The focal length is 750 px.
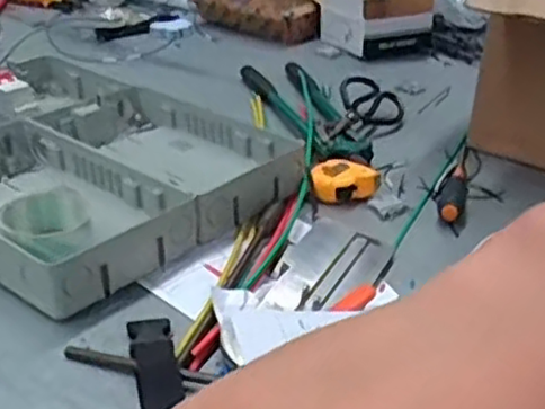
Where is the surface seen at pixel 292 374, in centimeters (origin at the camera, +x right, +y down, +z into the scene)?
(0.5, 4.1, 18.0)

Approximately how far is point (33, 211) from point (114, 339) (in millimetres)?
183

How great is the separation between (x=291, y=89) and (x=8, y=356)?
0.688 m

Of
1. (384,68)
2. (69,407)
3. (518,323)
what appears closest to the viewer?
(518,323)

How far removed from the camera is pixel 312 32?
142.4cm

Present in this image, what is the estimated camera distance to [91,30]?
54.62 inches

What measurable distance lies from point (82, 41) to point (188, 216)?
27.19 inches

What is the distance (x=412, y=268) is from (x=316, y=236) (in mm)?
107

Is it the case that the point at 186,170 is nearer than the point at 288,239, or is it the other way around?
the point at 288,239

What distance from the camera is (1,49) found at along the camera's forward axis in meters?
1.351

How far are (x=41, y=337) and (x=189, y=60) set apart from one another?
0.734 metres

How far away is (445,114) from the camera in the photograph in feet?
3.711

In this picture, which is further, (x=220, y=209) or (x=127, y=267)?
(x=220, y=209)

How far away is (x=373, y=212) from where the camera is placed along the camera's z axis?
87.0cm

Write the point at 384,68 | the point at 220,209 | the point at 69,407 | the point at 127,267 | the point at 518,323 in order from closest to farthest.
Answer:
the point at 518,323
the point at 69,407
the point at 127,267
the point at 220,209
the point at 384,68

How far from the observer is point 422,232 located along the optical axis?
0.837 metres

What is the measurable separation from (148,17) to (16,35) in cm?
24.8

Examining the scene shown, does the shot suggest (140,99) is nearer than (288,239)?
No

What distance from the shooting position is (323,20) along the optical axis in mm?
1402

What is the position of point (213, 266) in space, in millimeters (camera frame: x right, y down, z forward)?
(-60, 64, 778)

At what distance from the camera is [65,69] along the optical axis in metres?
1.130

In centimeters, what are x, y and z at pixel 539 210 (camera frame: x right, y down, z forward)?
(6.5, 0.1, 17.9)

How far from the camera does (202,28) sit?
4.834ft
